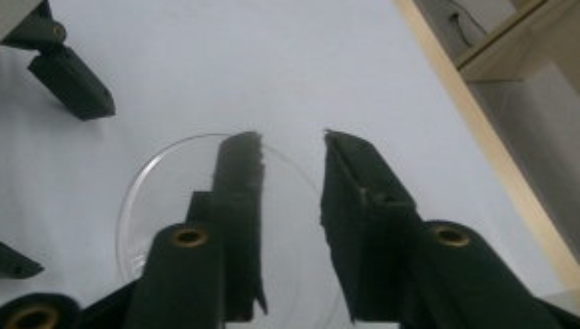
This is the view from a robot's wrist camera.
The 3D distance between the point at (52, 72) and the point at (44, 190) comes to 55 mm.
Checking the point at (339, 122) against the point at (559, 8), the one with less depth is the point at (339, 122).
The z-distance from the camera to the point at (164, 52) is 263 mm.
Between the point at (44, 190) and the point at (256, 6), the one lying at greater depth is the point at (256, 6).
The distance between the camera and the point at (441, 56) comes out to 423 mm.
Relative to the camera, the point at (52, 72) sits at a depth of 191 mm.
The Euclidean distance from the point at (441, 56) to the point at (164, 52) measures 277 mm.
